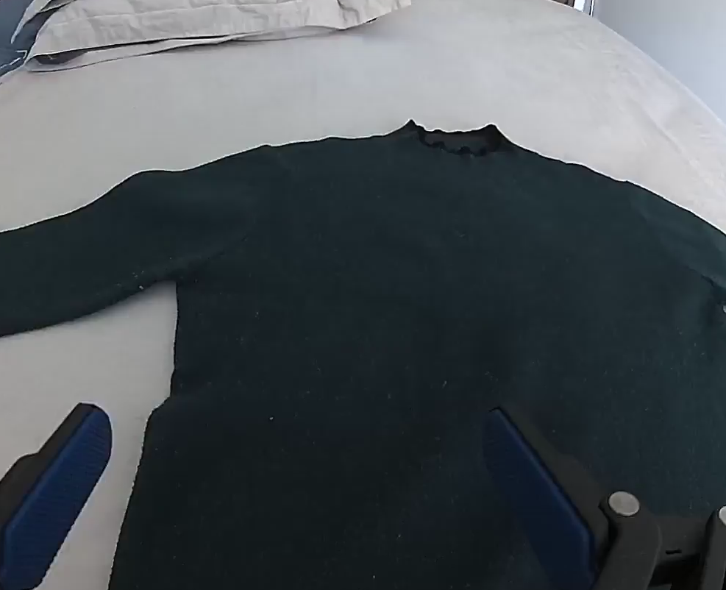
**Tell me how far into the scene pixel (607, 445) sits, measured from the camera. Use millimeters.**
250 mm

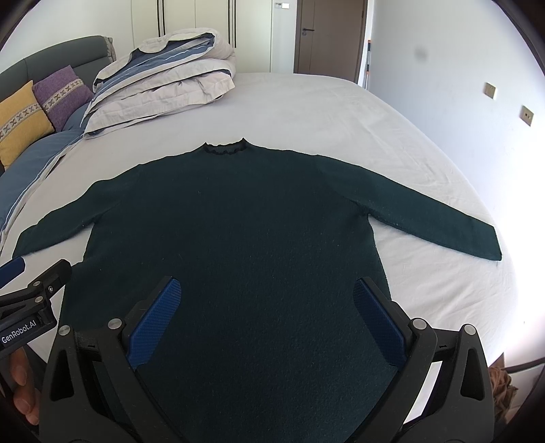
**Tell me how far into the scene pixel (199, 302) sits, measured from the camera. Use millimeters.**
233 mm

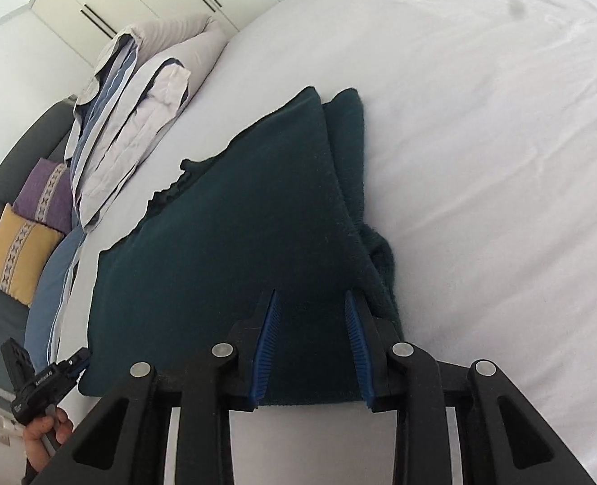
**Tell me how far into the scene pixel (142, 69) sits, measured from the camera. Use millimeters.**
564 mm

